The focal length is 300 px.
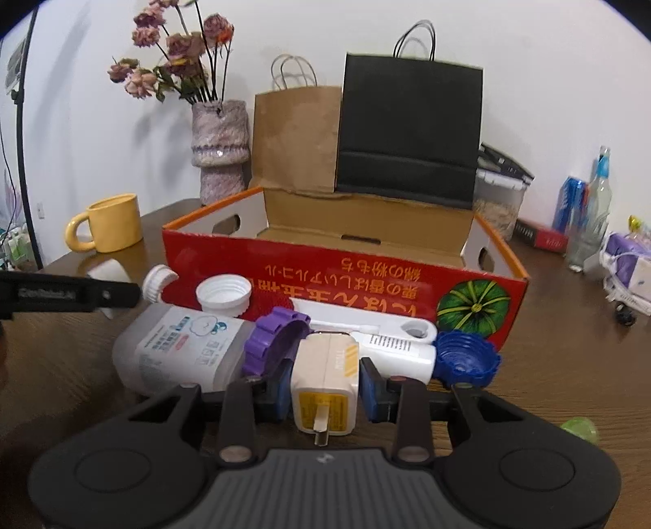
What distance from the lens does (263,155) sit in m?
0.603

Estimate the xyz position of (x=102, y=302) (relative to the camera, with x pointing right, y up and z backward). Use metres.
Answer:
(-0.124, -0.005, -0.134)

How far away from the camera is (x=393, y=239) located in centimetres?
44.1

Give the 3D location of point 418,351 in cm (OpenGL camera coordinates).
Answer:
(6.0, -3.7, -18.8)

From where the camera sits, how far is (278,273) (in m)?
0.249

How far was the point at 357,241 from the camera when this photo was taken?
0.445 m

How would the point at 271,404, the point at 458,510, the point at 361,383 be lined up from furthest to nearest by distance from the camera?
1. the point at 361,383
2. the point at 271,404
3. the point at 458,510

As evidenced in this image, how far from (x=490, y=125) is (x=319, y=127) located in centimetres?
36.1

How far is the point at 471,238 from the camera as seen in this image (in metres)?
0.378

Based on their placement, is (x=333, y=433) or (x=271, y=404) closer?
(x=271, y=404)

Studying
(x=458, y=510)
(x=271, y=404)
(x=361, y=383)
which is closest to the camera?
(x=458, y=510)

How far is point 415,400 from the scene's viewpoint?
0.082 metres

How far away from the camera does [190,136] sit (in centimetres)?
67.3

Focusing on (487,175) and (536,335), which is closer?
(536,335)

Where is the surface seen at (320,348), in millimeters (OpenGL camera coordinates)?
(-3, -27, -147)

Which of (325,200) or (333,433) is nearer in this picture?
(333,433)

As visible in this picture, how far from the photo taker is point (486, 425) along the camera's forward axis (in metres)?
0.065

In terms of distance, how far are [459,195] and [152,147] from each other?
2.701ft

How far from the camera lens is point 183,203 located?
2.207ft

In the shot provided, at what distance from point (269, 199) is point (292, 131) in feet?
0.683

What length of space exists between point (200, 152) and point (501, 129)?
2.116 feet

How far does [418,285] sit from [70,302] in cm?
22.7

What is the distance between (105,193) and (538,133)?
130.5 centimetres
